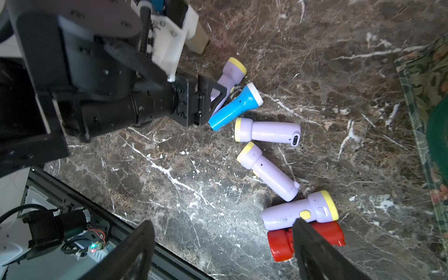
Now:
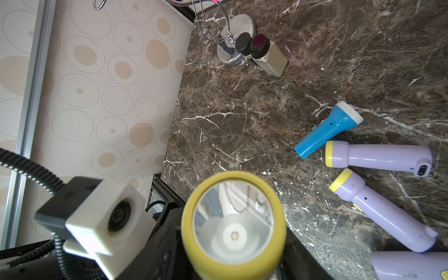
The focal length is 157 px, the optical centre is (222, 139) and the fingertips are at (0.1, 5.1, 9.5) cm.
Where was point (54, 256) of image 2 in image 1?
out of view
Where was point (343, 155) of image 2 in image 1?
[248, 130]
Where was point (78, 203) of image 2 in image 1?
out of view
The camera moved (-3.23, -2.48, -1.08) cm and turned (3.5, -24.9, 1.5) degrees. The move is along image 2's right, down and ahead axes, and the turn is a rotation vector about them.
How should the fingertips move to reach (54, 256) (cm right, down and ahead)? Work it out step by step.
In image 1: out of view, so can't triangulate
Depth by eye: about 14.6 cm
Right of the camera: about -15.7 cm
Down from the camera: about 10.2 cm
From the fingertips = (right, down, depth) - fingertips = (-15.7, 10.2, 14.6) - (0.1, 5.1, 9.5) = (-15.8, 5.1, 5.1) cm
Is that point where the fingertips would close? no
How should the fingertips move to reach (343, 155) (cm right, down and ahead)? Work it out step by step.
In image 1: (248, 130)
Lens distortion: small, but non-square pixels can throw off triangulation
Depth by eye: about 26.1 cm
Right of the camera = (x - centre x) * depth / focal length = (343 - 222) * 26.1 / 157 = 20.1 cm
Down from the camera = (y - centre y) * depth / focal length = (155 - 139) * 26.1 / 157 = 2.7 cm
From the fingertips = (right, down, depth) - fingertips = (20.1, 2.7, 26.1) - (0.1, 5.1, 9.5) = (20.0, -2.4, 16.6) cm
Is that point where the fingertips would close? no
